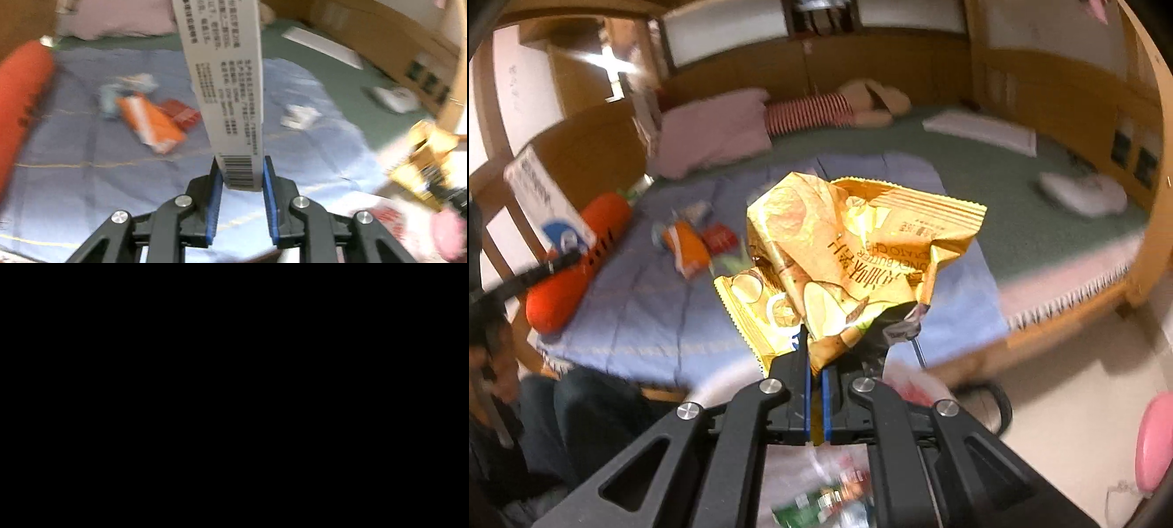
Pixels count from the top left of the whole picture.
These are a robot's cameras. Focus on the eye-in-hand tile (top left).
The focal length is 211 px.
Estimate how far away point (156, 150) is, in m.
0.38
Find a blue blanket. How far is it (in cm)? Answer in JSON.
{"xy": [79, 163], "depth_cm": 29.8}
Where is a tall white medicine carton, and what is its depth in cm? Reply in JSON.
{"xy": [212, 33], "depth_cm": 5.9}
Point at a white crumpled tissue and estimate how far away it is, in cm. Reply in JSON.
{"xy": [300, 117], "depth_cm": 52.7}
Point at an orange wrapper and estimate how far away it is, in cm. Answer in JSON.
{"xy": [151, 122], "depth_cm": 39.5}
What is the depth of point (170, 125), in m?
0.41
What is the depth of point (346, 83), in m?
0.88
